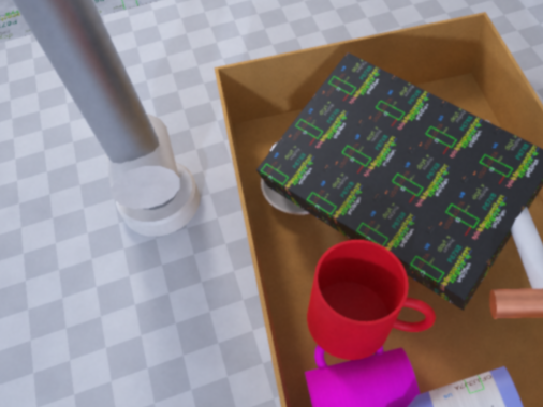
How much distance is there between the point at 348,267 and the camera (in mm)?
649

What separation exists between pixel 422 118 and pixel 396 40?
0.205m

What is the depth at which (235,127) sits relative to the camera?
0.939 m

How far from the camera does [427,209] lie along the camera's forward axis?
664 mm

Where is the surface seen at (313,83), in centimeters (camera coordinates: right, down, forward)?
(6.3, -18.1, 90.2)

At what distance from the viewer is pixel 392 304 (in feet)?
2.085

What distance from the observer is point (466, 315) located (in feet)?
2.389

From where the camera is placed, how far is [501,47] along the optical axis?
2.678 ft

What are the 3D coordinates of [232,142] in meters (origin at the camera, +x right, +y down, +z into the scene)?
(-0.049, -0.077, 0.770)

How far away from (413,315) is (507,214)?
0.178 metres

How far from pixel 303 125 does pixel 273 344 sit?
0.273 metres

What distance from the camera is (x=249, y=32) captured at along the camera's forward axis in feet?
3.482

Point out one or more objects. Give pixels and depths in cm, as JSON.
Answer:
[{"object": "mug", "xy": [360, 296], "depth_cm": 66.8}]

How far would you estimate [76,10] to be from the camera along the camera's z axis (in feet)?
1.873
